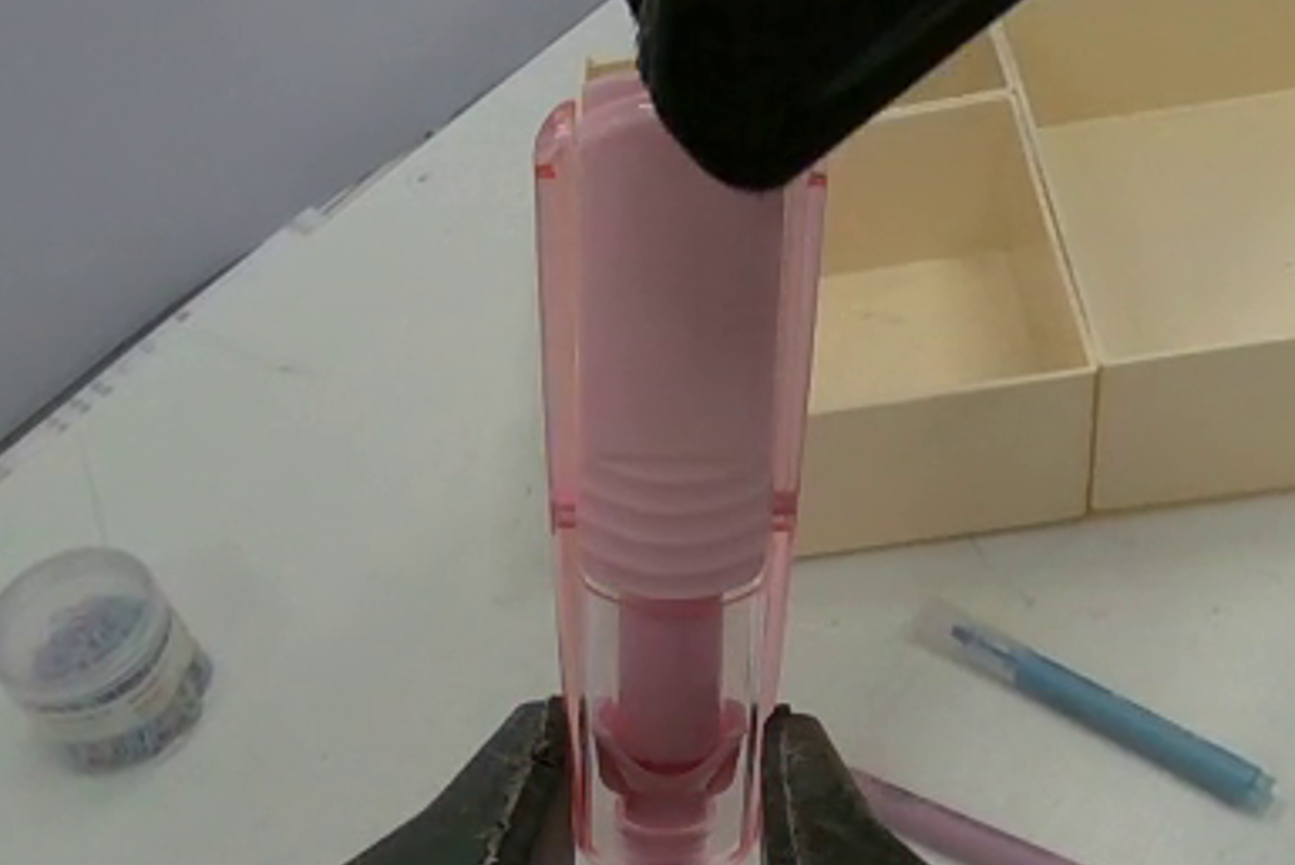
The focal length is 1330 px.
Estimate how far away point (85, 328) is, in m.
0.613
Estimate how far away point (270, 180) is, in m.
0.655
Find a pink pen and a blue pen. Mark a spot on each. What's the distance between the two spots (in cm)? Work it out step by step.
Pink pen: at (674, 277), depth ~ 11.8 cm
Blue pen: at (960, 634), depth ~ 42.6 cm
Difference across the image ~ 9.1 cm
Depth difference = 42.6 - 11.8 = 30.8 cm
Total distance = sqrt(difference across the image**2 + depth difference**2) = sqrt(9.1**2 + 30.8**2) = 32.1 cm
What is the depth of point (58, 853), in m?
0.439
